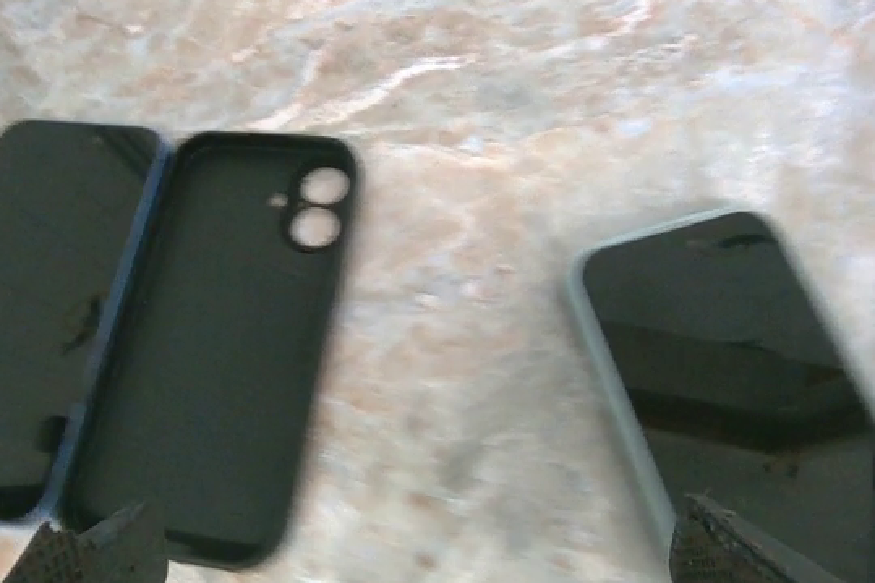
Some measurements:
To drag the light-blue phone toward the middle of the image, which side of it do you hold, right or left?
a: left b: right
a
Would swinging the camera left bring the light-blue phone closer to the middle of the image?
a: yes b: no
b
